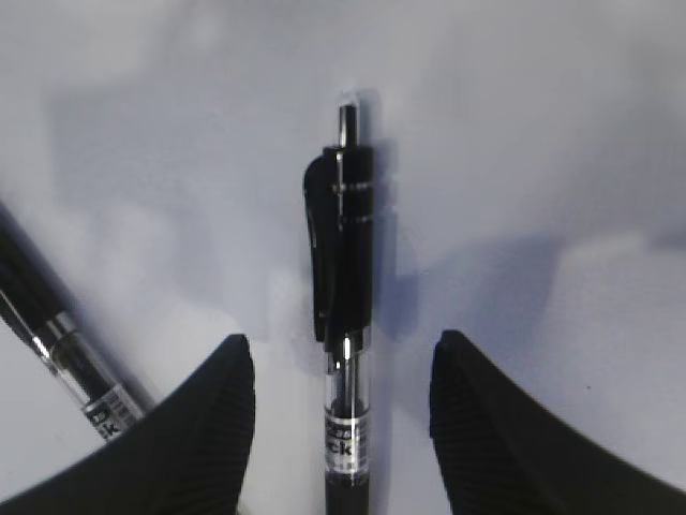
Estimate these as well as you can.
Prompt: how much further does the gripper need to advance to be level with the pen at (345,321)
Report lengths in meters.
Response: 0.005 meters

